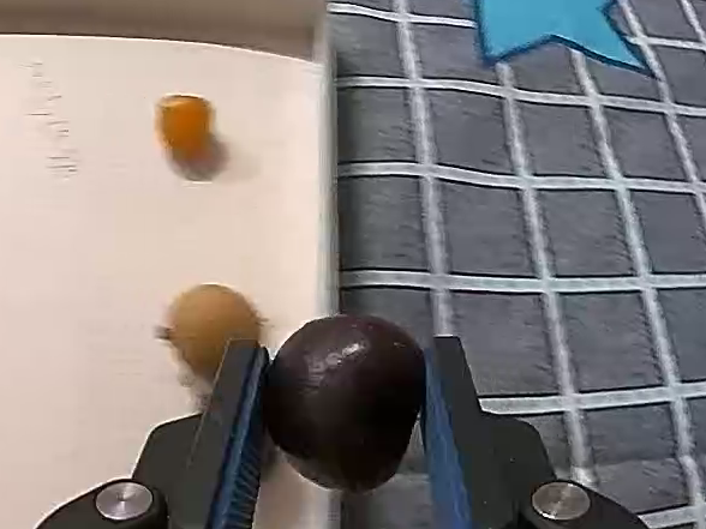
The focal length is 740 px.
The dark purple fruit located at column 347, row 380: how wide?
Approximately 2.4 centimeters
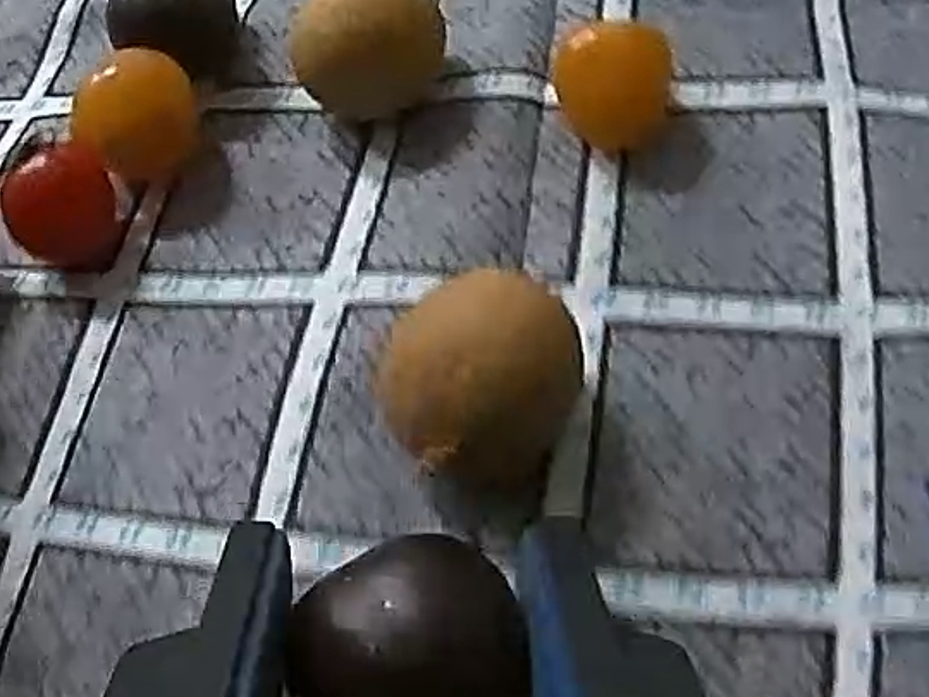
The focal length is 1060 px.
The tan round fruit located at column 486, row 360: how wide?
Approximately 2.4 centimeters
